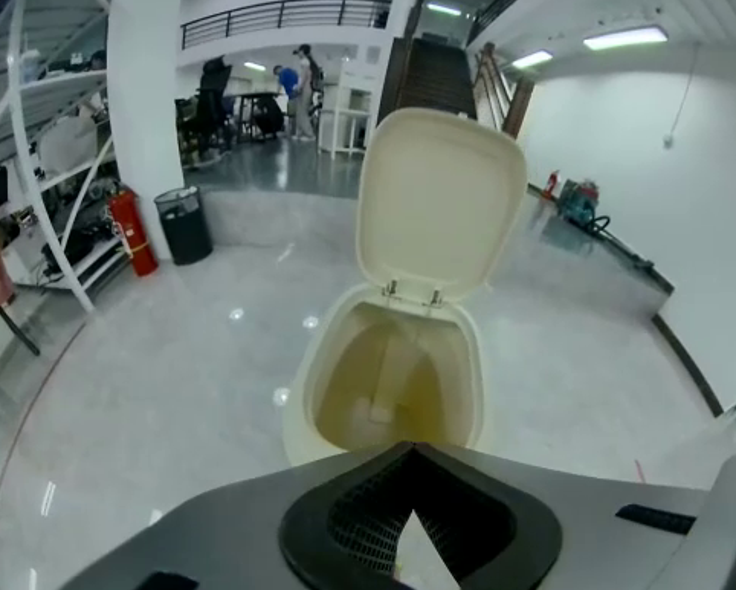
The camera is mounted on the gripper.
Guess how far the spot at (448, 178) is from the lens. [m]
0.254 m
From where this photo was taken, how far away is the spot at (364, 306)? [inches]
13.6 in
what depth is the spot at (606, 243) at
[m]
1.601 m
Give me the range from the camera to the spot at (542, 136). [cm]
294.9 cm
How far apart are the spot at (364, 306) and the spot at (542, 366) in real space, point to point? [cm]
82.1 cm
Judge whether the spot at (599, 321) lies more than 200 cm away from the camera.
no
